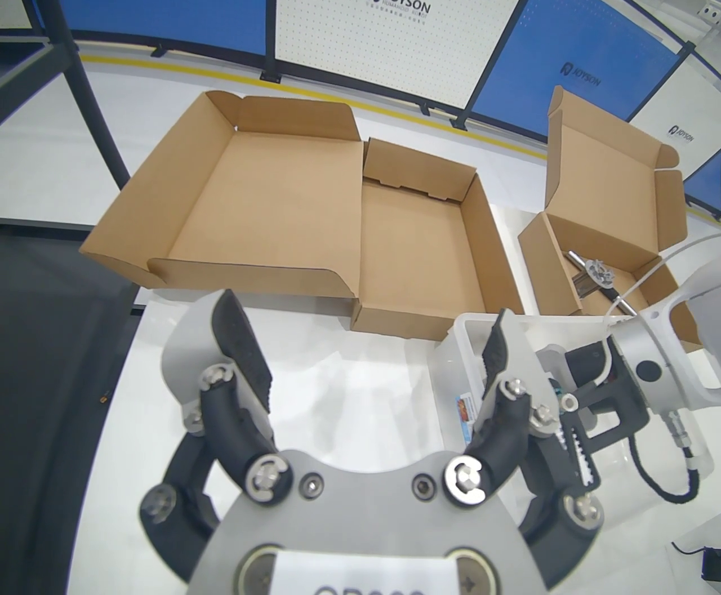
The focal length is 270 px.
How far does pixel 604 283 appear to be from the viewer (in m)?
0.426

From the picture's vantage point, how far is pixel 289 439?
0.856 ft

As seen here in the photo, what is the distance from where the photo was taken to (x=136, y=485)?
21.4cm

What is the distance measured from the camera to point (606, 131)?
0.505 m

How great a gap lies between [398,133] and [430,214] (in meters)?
1.693

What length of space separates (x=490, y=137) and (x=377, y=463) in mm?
2684

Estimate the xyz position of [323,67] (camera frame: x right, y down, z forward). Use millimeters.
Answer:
(-288, -1600, 1795)

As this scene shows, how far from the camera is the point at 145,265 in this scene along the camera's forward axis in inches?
10.29

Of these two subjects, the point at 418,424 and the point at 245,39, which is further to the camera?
the point at 245,39

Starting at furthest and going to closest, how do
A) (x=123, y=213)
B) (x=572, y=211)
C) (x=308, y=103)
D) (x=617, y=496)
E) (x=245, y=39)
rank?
(x=245, y=39) > (x=572, y=211) > (x=308, y=103) > (x=617, y=496) > (x=123, y=213)

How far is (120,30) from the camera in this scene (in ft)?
4.844

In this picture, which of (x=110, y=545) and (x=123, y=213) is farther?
(x=123, y=213)

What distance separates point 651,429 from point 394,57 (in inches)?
92.06

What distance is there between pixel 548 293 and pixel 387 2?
207.5cm

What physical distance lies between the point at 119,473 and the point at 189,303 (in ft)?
0.556

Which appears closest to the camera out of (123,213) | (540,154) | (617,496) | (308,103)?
(123,213)

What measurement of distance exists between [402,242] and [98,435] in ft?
1.837

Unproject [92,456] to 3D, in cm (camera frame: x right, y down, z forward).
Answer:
(-40.2, 23.3, 36.6)

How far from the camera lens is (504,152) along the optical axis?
2141mm

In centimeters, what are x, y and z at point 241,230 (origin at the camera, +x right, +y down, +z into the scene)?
(-14.7, -8.2, 31.9)

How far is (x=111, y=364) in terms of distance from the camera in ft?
1.433

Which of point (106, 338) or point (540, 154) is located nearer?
point (106, 338)

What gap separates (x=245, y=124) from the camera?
420 millimetres
